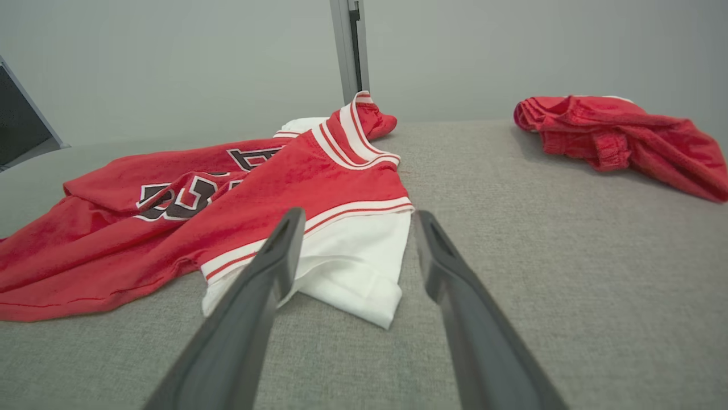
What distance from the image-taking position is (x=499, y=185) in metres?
0.245

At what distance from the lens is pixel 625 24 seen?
484 mm

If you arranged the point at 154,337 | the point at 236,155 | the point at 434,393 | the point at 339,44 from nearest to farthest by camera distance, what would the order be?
the point at 434,393 → the point at 154,337 → the point at 236,155 → the point at 339,44

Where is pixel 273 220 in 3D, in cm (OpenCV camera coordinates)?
(-7.1, 1.5, 22.0)

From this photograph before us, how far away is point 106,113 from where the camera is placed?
77.6 centimetres

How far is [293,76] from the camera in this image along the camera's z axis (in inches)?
25.23

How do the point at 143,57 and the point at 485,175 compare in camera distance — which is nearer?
the point at 485,175

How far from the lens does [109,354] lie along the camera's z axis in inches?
6.28

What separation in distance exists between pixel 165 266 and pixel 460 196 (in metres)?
0.231

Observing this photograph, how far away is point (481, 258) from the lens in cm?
18.5

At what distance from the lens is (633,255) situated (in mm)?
177

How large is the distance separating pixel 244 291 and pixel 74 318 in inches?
8.14

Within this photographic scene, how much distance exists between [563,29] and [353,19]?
1.331ft

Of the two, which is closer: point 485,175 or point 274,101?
point 485,175

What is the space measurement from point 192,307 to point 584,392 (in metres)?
0.222

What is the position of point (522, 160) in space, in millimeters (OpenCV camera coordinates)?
(161, -41, 277)

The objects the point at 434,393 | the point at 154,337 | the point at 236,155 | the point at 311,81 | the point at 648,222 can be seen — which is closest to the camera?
the point at 434,393

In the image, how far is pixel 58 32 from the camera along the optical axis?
64.6 cm

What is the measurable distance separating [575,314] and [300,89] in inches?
26.02

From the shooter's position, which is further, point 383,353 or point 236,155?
point 236,155

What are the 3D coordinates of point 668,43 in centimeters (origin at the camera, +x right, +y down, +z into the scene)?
(57.9, -29.8, 48.6)

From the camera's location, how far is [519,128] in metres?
0.340

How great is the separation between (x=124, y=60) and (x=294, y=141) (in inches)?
28.50
